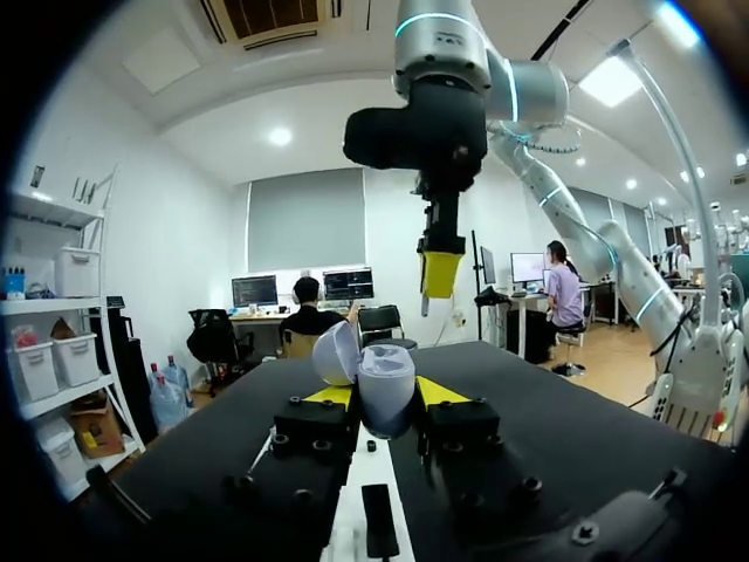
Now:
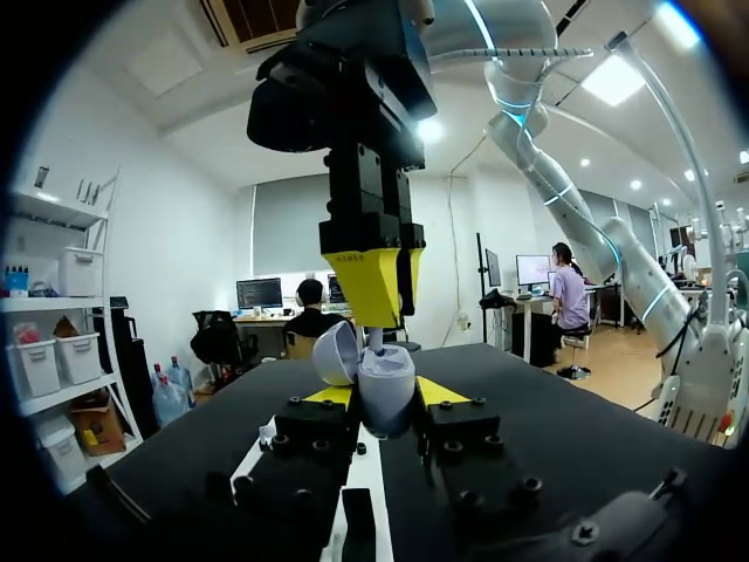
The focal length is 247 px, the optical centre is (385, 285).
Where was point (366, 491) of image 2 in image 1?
[384, 486]
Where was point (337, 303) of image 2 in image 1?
[333, 300]
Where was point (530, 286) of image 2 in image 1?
[525, 283]
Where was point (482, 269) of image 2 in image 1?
[477, 267]
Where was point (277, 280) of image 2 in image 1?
[273, 277]
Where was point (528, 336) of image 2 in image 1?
[523, 333]
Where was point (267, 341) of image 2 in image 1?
[263, 339]
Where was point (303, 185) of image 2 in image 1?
[298, 182]
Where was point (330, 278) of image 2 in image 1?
[326, 275]
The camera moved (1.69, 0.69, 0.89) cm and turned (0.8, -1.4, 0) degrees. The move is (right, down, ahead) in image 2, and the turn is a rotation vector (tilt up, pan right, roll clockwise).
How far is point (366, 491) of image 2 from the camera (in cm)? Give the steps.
In image 1: (384, 486)
Lens distortion: too large to triangulate
Depth: about 13.1 cm
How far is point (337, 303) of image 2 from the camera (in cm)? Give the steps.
In image 1: (333, 300)
Lens distortion: small
Corrected for the turn = (333, 300) rotated by (-0.8, 1.4, 0) degrees = (339, 303)
Shift in x = 339 - 337 = 2 px, too small to triangulate
Depth: about 272.7 cm
